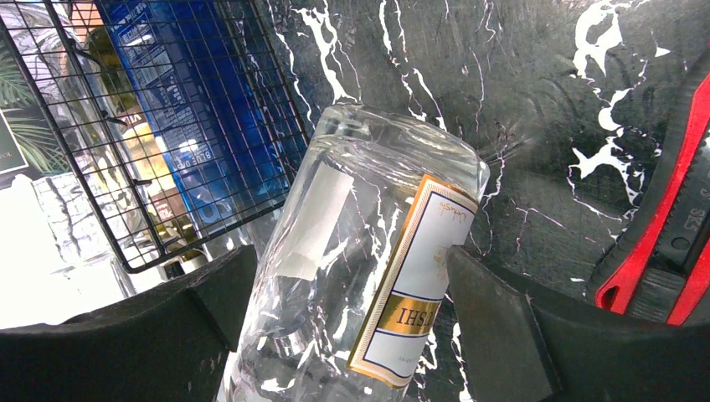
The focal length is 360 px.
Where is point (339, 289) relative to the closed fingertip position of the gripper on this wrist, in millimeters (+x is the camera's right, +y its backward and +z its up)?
(-4, 6, -14)

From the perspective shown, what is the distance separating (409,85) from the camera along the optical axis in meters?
0.209

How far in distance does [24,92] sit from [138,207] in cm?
7.6

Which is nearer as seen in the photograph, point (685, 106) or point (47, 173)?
point (685, 106)

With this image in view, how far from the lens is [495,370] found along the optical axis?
3.89 inches

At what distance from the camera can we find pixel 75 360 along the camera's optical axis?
53 millimetres

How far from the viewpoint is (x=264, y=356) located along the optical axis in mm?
151

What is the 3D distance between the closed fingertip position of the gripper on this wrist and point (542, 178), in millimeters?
104

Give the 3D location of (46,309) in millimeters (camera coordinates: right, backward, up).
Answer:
(-599, -696, -203)

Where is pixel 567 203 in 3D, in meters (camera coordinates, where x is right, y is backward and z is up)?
(0.103, -0.175, 0.000)

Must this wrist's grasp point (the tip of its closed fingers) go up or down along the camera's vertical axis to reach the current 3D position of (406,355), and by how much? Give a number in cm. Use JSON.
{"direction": "down", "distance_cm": 4.0}

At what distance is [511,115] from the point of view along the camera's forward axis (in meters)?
0.178

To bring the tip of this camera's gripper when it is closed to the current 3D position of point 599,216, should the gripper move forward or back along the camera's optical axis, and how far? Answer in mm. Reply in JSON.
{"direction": "forward", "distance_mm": 19}

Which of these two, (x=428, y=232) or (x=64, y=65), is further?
(x=64, y=65)

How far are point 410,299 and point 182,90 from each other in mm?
213

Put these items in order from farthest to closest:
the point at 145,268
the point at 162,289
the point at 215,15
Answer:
the point at 215,15, the point at 145,268, the point at 162,289

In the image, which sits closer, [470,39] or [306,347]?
[306,347]

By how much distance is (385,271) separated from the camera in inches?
5.41

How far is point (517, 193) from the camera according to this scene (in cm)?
19.0

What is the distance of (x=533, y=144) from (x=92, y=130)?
23.3 centimetres

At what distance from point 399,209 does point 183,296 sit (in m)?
0.080

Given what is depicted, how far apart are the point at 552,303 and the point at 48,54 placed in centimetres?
25.4

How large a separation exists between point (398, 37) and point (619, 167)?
127 millimetres

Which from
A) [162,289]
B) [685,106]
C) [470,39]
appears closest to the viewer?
[162,289]

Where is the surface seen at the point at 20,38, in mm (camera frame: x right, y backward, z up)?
(-169, -181, 83)

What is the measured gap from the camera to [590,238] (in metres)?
0.174

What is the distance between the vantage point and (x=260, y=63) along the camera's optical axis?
288 millimetres
